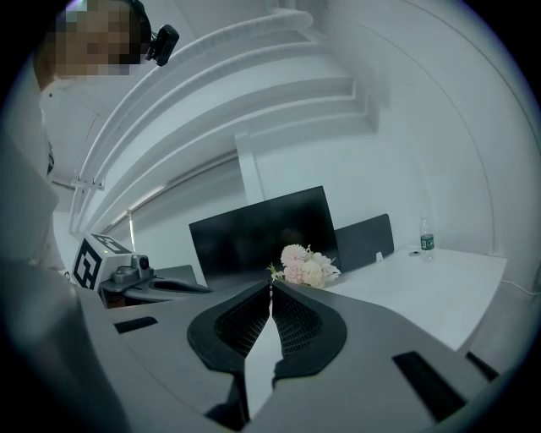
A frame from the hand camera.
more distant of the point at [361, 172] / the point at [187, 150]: The point at [187, 150].
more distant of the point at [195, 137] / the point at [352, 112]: The point at [195, 137].
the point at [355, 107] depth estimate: 27 inches.
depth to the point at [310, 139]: 28 inches.
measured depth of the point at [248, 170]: 29 inches.
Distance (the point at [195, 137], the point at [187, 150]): 5 inches.
